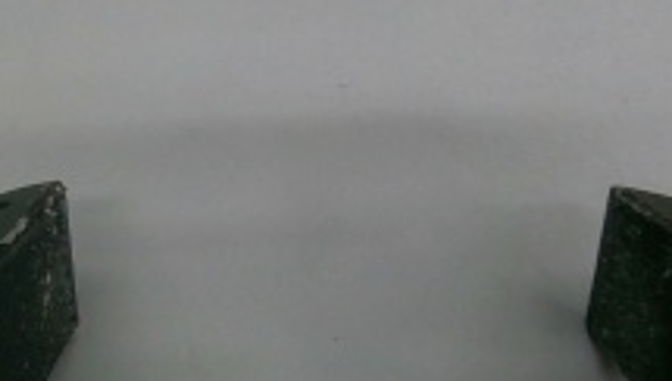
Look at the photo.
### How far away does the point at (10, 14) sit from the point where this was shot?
0.126 m from the camera.

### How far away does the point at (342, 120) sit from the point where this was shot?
0.121 m from the camera.

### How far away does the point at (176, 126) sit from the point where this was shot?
0.104 m from the camera.

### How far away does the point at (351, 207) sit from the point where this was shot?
0.114 m from the camera.

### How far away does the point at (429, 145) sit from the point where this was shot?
0.120 m from the camera.

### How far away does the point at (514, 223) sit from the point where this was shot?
0.111 m from the camera.

